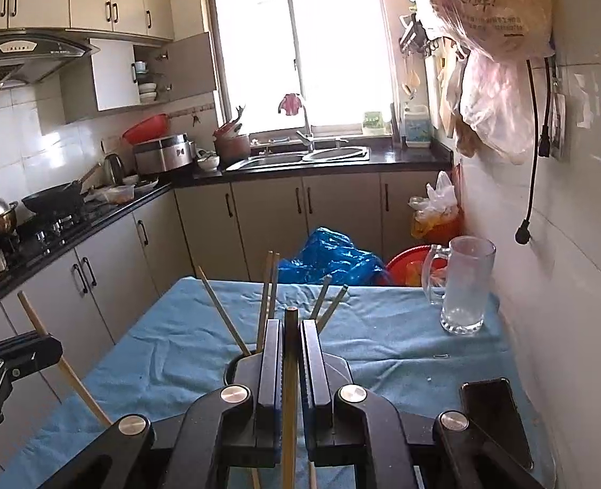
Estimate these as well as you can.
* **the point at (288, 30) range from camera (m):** 1.79
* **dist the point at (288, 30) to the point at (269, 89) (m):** 0.43
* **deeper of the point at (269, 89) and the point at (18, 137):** point at (269, 89)
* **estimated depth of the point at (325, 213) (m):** 1.58
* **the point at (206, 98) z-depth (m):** 1.99
